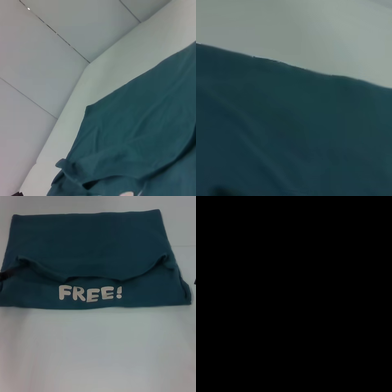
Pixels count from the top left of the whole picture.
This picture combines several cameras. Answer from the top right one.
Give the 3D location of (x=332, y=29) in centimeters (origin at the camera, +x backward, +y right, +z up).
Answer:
(-78.3, 6.0, 10.8)

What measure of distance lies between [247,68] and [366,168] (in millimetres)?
160

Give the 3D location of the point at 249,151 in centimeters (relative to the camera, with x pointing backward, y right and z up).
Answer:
(-40.7, -3.6, -4.4)

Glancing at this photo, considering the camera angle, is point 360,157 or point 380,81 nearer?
point 360,157

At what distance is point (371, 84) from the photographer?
64.8cm

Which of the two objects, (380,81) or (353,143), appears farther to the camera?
(380,81)

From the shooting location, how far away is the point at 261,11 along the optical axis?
698 mm

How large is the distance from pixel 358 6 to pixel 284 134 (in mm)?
573

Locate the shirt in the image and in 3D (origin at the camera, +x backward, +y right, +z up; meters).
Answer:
(319, 148), at (-0.464, 0.023, -0.047)

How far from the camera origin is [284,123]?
0.470 meters

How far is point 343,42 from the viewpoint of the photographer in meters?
0.750

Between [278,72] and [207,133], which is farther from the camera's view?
[278,72]

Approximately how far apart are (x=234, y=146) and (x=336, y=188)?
0.092 metres

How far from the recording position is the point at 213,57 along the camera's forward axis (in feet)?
1.681

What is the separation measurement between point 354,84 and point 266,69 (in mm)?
130

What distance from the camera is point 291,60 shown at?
1.999 feet

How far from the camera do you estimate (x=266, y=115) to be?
0.465m

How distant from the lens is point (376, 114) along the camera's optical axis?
0.582m
